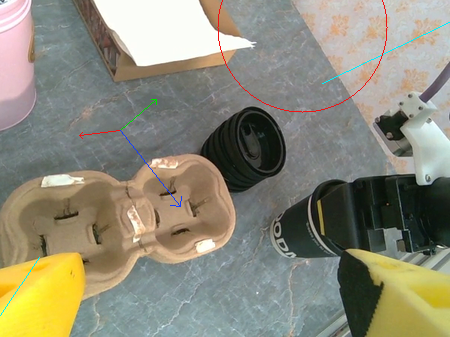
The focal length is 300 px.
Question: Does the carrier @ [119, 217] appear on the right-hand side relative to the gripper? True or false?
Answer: False.

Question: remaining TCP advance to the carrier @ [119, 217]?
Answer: Approximately 148 mm.

